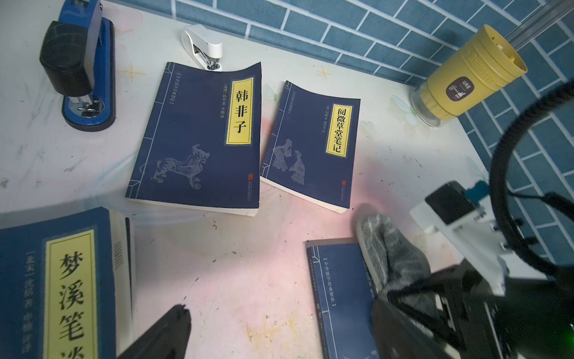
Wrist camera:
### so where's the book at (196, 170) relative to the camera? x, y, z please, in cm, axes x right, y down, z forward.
[-9.3, -2.2, 22.1]

